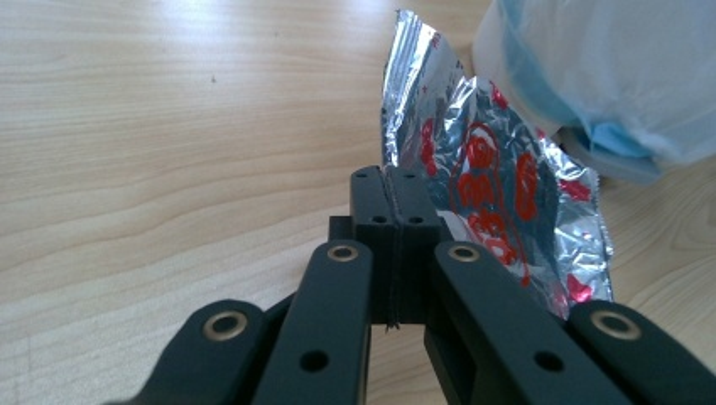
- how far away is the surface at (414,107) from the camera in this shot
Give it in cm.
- I'd say 14.8 centimetres.
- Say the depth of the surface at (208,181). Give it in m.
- That's 0.178 metres.
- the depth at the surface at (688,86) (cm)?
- 20.1 centimetres, roughly.
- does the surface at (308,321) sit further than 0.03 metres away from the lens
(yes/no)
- yes
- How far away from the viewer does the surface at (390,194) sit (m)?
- The camera is 0.105 metres from the surface at (390,194).
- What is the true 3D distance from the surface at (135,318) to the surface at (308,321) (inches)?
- Best guess: 4.2 inches.
